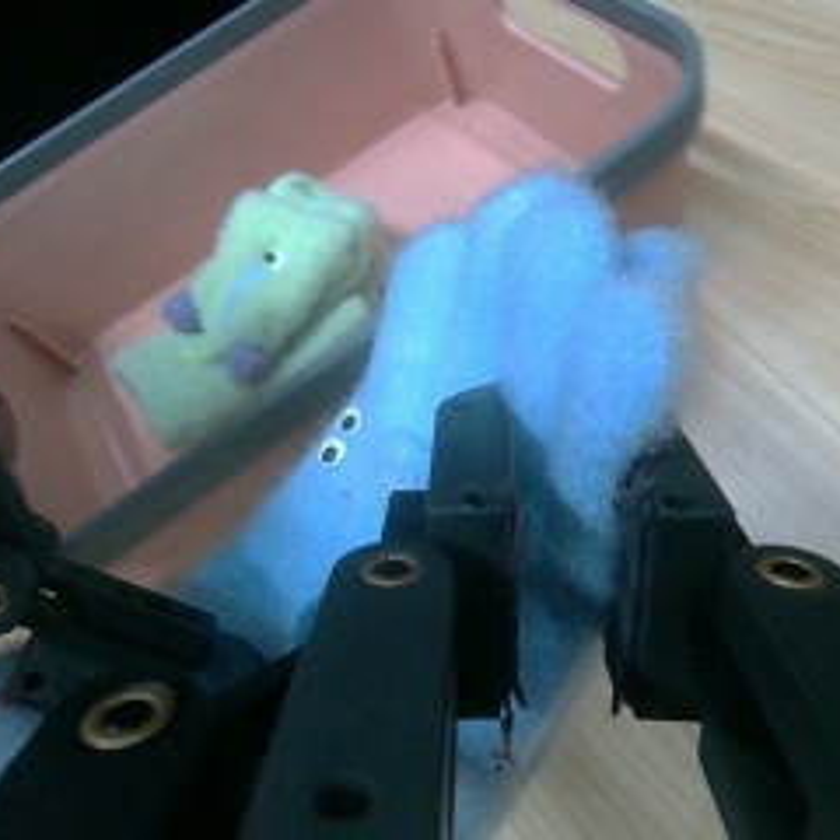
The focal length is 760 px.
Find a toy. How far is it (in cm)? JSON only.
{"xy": [274, 306], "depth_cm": 27.5}
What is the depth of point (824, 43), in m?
0.34
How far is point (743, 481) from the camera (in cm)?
24.7
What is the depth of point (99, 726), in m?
0.06
